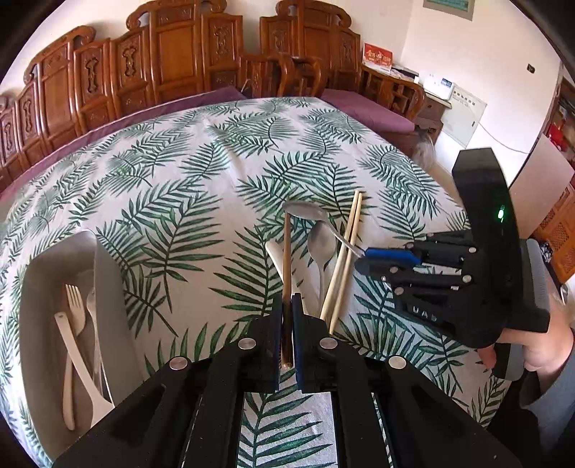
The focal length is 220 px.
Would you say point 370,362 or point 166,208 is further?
point 166,208

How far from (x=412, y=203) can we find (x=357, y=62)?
4.691 ft

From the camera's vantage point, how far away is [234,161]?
30.5 cm

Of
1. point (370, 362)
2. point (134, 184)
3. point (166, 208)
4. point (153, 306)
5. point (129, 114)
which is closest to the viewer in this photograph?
point (370, 362)

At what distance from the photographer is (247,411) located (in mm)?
128

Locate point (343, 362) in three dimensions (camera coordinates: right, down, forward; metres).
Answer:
(0.020, 0.041, 0.067)

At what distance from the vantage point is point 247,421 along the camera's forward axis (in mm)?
123

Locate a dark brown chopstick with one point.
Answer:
[286, 259]

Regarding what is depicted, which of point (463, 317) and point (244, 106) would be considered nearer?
point (463, 317)

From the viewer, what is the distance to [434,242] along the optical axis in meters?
0.18

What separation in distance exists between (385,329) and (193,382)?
172mm

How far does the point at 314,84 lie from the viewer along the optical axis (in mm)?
628

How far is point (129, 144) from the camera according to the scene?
336 mm

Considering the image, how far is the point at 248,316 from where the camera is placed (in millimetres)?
176

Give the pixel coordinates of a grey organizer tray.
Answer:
[47,274]

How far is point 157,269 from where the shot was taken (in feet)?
0.62

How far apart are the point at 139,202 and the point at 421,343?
0.36 metres

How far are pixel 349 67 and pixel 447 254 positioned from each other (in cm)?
152.9

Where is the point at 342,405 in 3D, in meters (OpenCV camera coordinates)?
(0.016, 0.045, 0.049)
